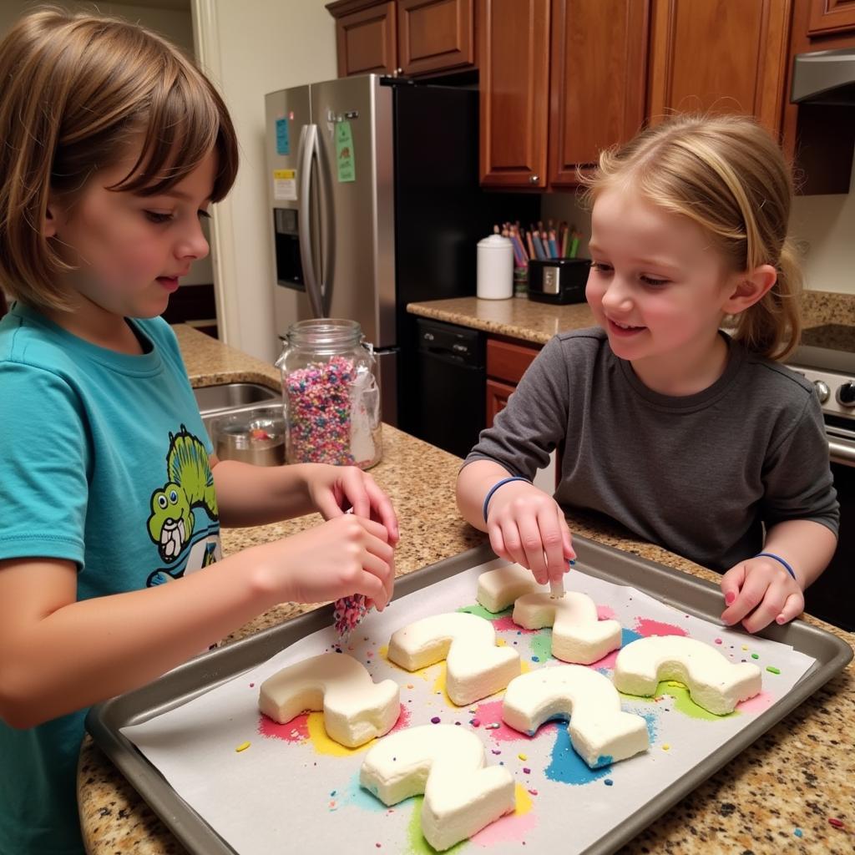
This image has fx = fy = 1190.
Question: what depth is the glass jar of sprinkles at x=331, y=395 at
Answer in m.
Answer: 1.55 meters

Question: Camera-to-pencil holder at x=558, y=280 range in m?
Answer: 2.72 meters

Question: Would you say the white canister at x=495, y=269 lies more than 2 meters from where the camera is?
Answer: yes

